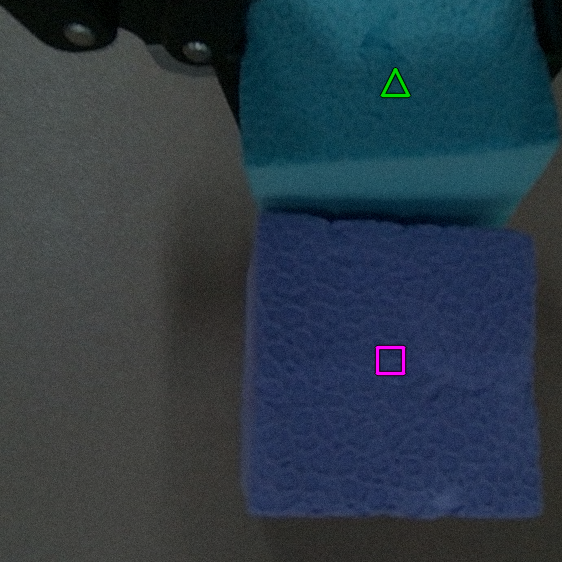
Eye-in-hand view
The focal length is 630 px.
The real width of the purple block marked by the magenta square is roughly five centimetres.
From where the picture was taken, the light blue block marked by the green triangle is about twelve centimetres away.
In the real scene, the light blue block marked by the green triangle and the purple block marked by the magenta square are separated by five centimetres, point to point.
